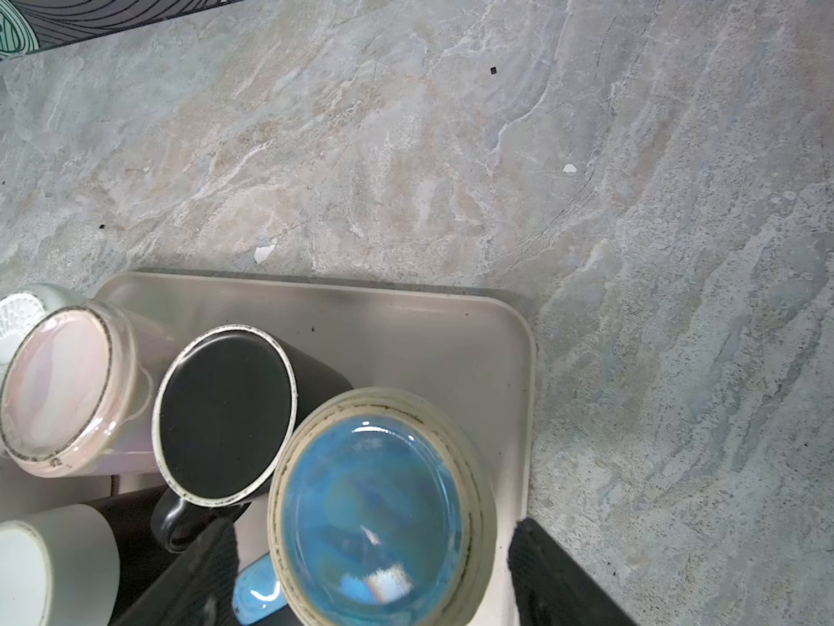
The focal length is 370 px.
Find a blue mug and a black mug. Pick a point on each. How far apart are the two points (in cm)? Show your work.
Blue mug: pixel (376, 563), depth ~ 12.7 cm
Black mug: pixel (243, 385), depth ~ 18.4 cm
Offset across the image ~ 8.0 cm
Depth offset = 18.4 - 12.7 = 5.7 cm
Straight-line distance = sqrt(offset across the image**2 + depth offset**2) = sqrt(8.0**2 + 5.7**2) = 9.8 cm
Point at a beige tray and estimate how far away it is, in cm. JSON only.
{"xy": [450, 349], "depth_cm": 25.5}
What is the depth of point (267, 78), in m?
0.395
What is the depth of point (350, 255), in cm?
30.3
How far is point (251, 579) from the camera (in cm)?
15.5
